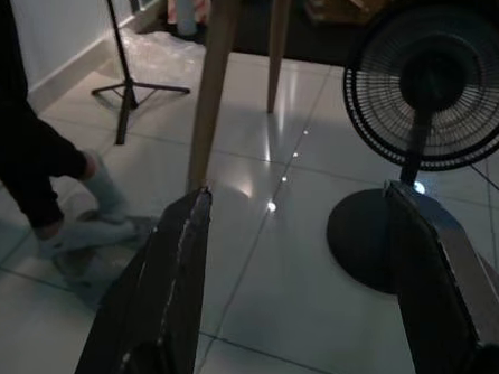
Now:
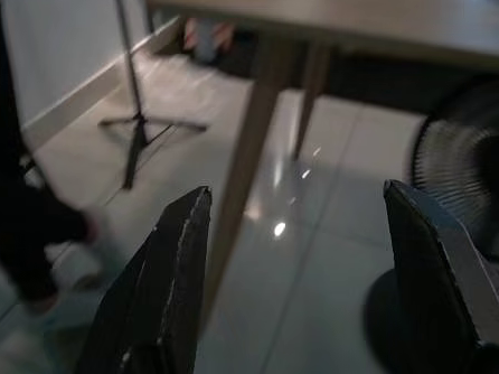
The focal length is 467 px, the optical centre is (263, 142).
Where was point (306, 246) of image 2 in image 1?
[279, 181]
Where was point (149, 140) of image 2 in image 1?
[137, 102]
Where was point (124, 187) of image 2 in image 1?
[117, 143]
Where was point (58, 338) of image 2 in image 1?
[65, 258]
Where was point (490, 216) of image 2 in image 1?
[415, 121]
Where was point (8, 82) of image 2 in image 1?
[11, 32]
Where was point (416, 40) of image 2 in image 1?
out of view
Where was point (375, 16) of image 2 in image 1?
out of view
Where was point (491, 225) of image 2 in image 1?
[416, 128]
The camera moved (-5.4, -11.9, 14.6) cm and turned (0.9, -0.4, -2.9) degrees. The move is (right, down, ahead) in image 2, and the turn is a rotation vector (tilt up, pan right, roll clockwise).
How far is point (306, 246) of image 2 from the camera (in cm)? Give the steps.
Match in image 1: (279, 181)
Lens distortion: small
Corrected for the turn = (279, 181) rotated by (-0.9, 0.4, 2.9) degrees = (280, 189)
Parallax in y = 189 - 246 = -57 px
Pixels from centre = 189 - 142 = 47 px
Depth = (focal length × move down - pixels from centre × move ahead) / parallax = (467 × (-11.9) - 47 × 14.6) / (-57) = (-5557.3 - 686.2) / (-57) = -6243.5 / (-57) = 109.5 cm
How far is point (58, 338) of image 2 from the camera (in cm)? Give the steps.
Match in image 1: (65, 258)
Lens distortion: small
Corrected for the turn = (65, 258) rotated by (-0.9, 0.4, 2.9) degrees = (62, 255)
Parallax in y = 255 - 338 = -83 px
Pixels from centre = 255 - 142 = 113 px
Depth = (focal length × move down - pixels from centre × move ahead) / parallax = (467 × (-11.9) - 113 × 14.6) / (-83) = (-5557.3 - 1649.8) / (-83) = -7207.1 / (-83) = 86.8 cm
